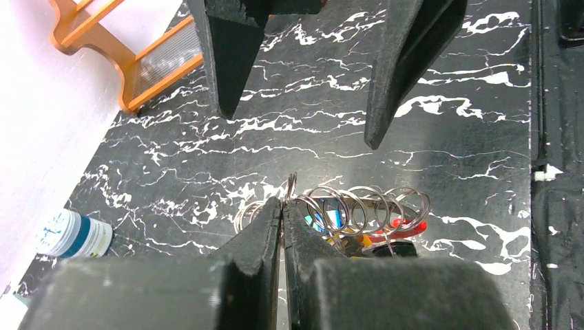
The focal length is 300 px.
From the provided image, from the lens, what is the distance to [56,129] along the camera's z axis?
56.8 cm

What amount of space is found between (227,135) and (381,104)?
1.090ft

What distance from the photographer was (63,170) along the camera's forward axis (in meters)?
0.58

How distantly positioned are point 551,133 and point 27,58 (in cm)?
75.8

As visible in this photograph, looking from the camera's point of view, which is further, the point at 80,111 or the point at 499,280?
the point at 80,111

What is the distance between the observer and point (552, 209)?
0.22 m

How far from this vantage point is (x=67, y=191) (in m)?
0.58

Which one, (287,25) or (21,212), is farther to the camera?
(21,212)

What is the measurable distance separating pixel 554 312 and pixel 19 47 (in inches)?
30.88

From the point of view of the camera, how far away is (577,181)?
8.61 inches

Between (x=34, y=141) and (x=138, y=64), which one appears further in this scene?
(x=138, y=64)

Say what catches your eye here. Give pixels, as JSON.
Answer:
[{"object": "keyring", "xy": [359, 207]}]

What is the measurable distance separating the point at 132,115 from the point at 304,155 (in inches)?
17.01

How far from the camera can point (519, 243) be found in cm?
21.7

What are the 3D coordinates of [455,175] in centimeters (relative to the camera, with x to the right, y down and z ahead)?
(14.8, 0.7, 25.9)

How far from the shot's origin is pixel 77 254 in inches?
16.22

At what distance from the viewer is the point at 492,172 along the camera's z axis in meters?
0.25

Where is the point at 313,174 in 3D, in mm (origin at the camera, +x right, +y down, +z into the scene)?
(29, 7, 331)
